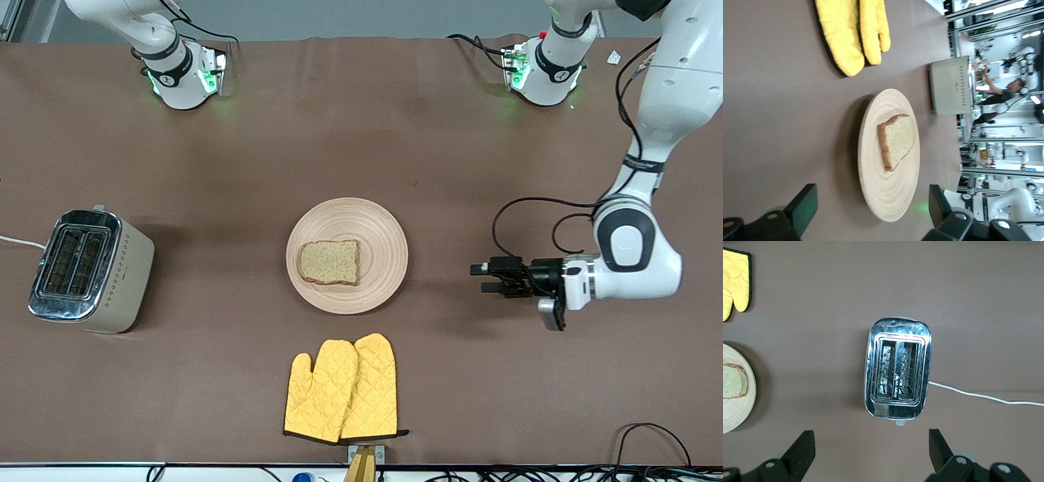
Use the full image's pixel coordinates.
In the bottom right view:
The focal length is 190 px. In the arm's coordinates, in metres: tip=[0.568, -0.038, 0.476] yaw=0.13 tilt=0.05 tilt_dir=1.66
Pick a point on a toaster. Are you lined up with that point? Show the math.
Toaster: at (898, 369)
Going straight down, the gripper lands at: (878, 379)
Error right in the picture ≈ 0.048 m
Error up in the picture ≈ 0.023 m
Picture right, in the arm's axes = (cos(yaw), sin(yaw)) = (cos(0.13), sin(0.13)) = (0.992, 0.130)
Picture up, in the arm's axes = (-sin(yaw), cos(yaw)) = (-0.130, 0.992)
Move = error right × picture right + error up × picture up = 0.048 × (0.992, 0.130) + 0.023 × (-0.130, 0.992) = (0.045, 0.029) m
Goal = tip + move = (0.568, -0.038) + (0.045, 0.029) = (0.613, -0.009) m
Length of the move = √(0.045² + 0.029²) = 0.054 m
Lined up (within 0.02 m)? 0.054 ≥ 0.02, so no
